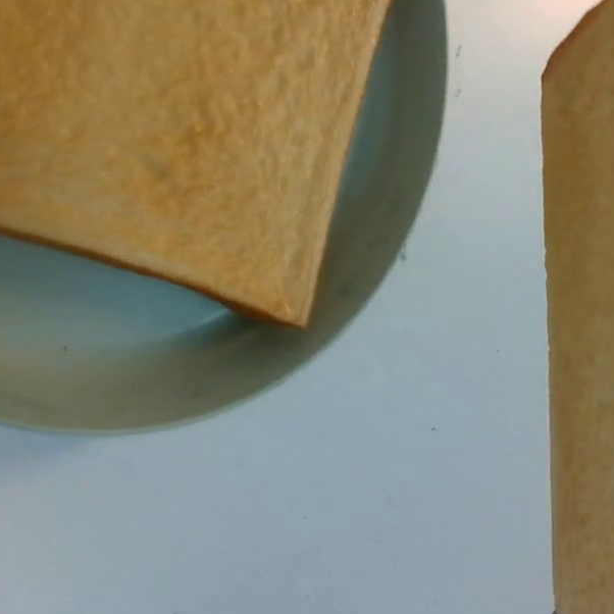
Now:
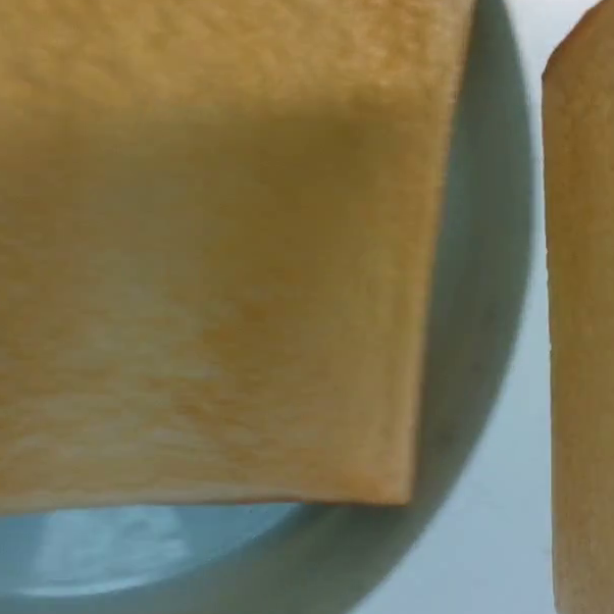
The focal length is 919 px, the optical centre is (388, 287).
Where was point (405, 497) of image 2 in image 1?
[303, 321]
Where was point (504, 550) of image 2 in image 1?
[394, 433]
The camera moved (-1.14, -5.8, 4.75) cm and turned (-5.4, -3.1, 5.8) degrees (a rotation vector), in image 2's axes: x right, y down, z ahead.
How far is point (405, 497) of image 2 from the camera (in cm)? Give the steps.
Same point in image 1: (303, 321)
Lens distortion: small
Without the rotation = (303, 321) rotated by (5.4, 3.1, -5.8) degrees = (352, 240)
Shift in y = 240 - 497 = -257 px
Pixels from centre = 240 - 287 = -47 px
Depth = (focal length * move down - pixels from centre * move ahead) / shift = (919 * (-5.8) - (-47) * 4.75) / (-257) = (-5330.2 - (-223.25)) / (-257) = -5106.95 / (-257) = 19.9 cm
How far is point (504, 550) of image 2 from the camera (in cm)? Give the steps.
Same point in image 1: (394, 433)
Lens distortion: small
Without the rotation = (394, 433) rotated by (5.4, 3.1, -5.8) degrees = (454, 342)
Shift in y = 342 - 550 = -208 px
Pixels from centre = 342 - 287 = 55 px
Depth = (focal length * move down - pixels from centre * move ahead) / shift = (919 * (-5.8) - 55 * 4.75) / (-208) = (-5330.2 - 261.25) / (-208) = -5591.45 / (-208) = 26.9 cm
